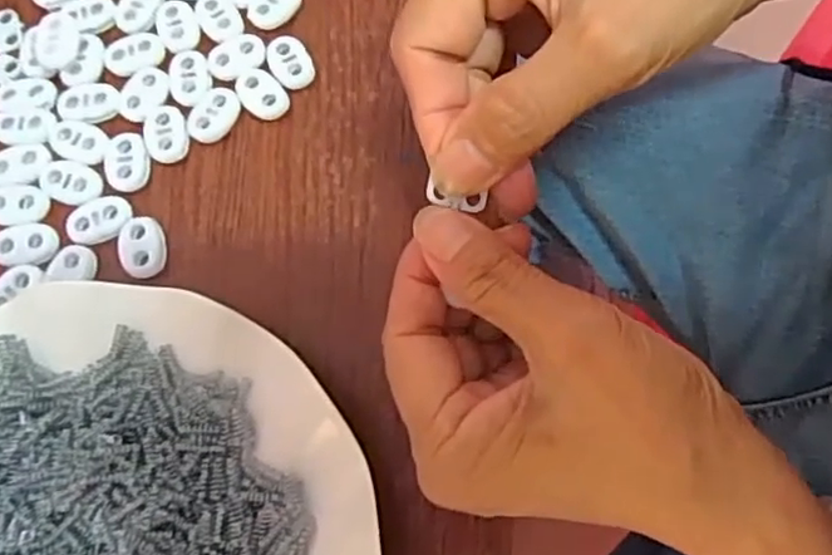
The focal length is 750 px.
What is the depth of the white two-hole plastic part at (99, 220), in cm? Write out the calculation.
Edge pixels: (65, 232), (132, 207)
Real size ~ 2.6 cm
Size in pixels = sqrt((132 - 65)**2 + (232 - 207)**2) = 72 px
Distance = focal length * real size / size in pixels = 750 * 2.6 / 72 = 27.1 cm
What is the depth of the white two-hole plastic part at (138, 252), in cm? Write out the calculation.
Edge pixels: (142, 216), (141, 279)
Real size ~ 2.3 cm
Size in pixels = sqrt((142 - 141)**2 + (279 - 216)**2) = 63 px
Distance = focal length * real size / size in pixels = 750 * 2.3 / 63 = 27.4 cm
